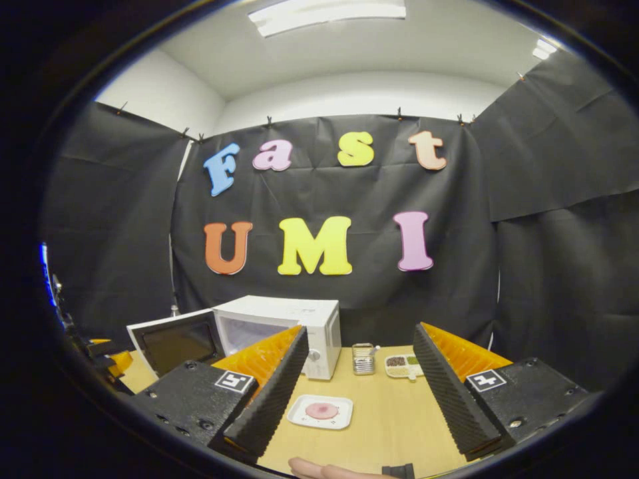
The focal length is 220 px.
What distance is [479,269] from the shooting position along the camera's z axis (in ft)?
2.66

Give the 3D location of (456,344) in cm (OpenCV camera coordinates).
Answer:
(7.9, 7.2, 9.3)

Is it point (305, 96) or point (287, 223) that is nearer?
point (287, 223)

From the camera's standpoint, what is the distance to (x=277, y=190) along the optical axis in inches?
41.45

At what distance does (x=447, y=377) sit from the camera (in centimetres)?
6.6

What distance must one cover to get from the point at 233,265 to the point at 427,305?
0.98 m

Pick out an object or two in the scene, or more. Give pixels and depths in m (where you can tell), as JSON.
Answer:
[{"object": "compartment dish", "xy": [404, 366], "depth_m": 0.557}, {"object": "jar", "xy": [363, 358], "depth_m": 0.618}, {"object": "white plate", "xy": [320, 412]}]

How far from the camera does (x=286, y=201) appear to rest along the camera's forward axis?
1.04m

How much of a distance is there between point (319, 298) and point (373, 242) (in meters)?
0.38

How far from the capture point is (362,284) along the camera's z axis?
35.91 inches

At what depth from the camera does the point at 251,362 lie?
0.310 ft

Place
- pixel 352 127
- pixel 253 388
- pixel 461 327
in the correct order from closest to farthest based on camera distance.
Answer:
1. pixel 253 388
2. pixel 461 327
3. pixel 352 127

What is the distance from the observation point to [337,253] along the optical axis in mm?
962

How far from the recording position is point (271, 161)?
1077 millimetres

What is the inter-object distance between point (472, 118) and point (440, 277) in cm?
115.4

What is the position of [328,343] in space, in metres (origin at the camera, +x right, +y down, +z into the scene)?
(0.016, 0.356, 0.578)

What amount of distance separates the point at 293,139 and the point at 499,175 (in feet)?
3.66

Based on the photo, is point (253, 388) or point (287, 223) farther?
point (287, 223)
